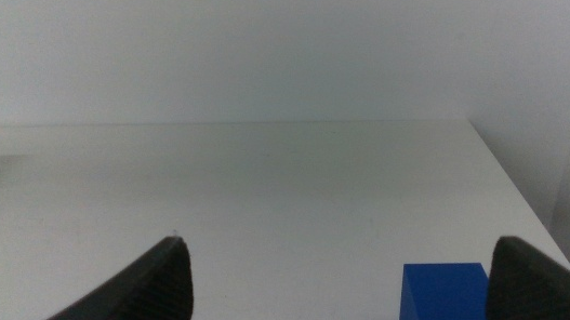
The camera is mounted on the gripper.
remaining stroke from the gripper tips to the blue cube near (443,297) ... 0.13 metres
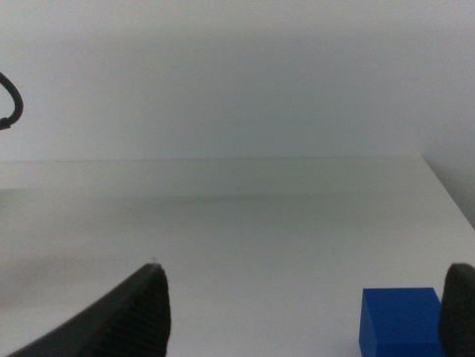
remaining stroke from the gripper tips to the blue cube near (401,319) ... 0.13 metres
